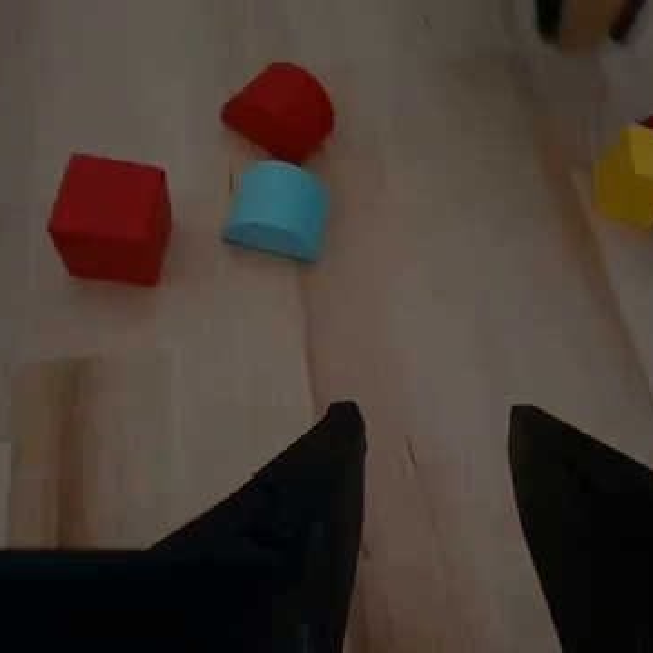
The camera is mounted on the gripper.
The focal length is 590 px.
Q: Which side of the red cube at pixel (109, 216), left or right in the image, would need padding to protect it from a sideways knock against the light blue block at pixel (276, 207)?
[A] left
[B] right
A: [B] right
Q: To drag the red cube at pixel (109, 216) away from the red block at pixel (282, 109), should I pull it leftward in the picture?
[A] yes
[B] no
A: [A] yes
